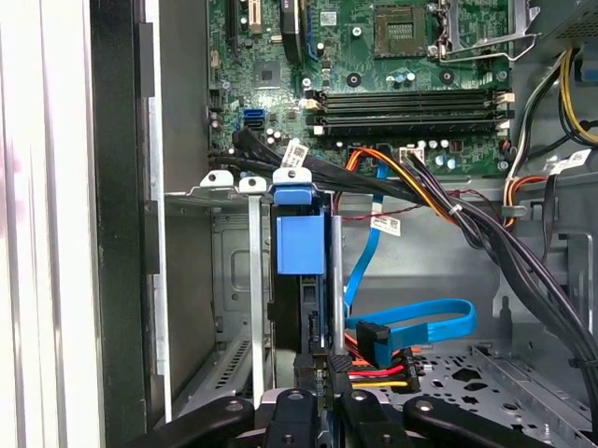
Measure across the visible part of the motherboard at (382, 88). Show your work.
True span ≈ 24.4 cm
Edges: (209, 88), (509, 88)
Apparent span = 509 - 209 = 300 px
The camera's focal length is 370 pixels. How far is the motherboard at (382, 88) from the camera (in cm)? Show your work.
Depth = focal length * true span / apparent span = 370 * 24.4 / 300 = 30.1 cm
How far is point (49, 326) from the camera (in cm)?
34.2
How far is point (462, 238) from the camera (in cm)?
31.9
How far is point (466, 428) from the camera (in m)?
0.090
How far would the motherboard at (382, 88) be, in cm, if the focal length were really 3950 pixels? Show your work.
Depth = focal length * true span / apparent span = 3950 * 24.4 / 300 = 321.3 cm
